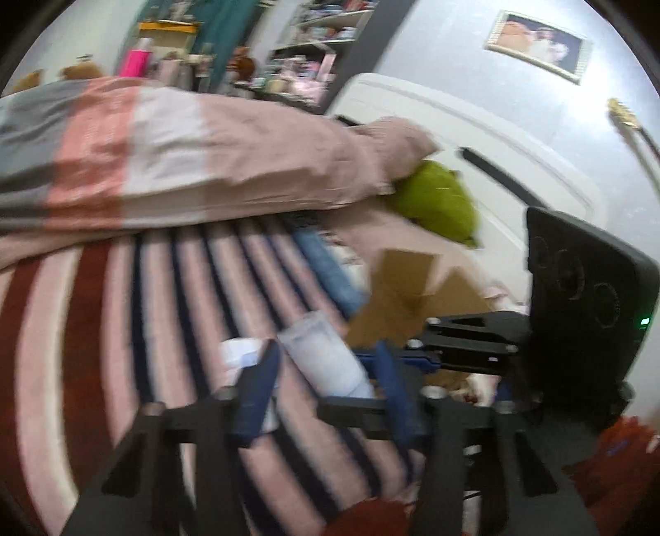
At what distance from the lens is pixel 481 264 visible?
26.12 inches

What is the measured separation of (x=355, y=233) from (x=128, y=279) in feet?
1.66

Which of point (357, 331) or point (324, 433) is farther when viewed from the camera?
point (357, 331)

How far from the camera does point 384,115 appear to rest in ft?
3.35

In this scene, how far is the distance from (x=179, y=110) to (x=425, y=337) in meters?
0.59

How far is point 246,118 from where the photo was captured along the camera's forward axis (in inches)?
18.59

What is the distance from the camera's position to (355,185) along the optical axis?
0.57 m

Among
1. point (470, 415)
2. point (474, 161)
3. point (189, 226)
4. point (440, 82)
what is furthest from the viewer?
point (440, 82)

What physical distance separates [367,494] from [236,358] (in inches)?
9.19

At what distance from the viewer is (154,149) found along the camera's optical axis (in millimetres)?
327

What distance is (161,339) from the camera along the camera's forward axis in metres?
0.26

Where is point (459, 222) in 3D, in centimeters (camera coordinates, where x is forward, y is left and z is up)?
(67.4, -39.1, 16.9)

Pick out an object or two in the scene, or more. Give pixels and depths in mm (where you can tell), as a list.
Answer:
- bottle (326,359)
- open cardboard box (413,297): 386 mm
- green plush toy (437,202): 676 mm
- white headboard (474,136): 719 mm

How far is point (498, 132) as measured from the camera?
2.122 feet

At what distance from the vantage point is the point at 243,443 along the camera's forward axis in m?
0.07

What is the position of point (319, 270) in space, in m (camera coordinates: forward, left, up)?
(0.518, 0.020, 0.017)

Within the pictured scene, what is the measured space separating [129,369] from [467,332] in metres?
0.34

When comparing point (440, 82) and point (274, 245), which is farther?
point (440, 82)
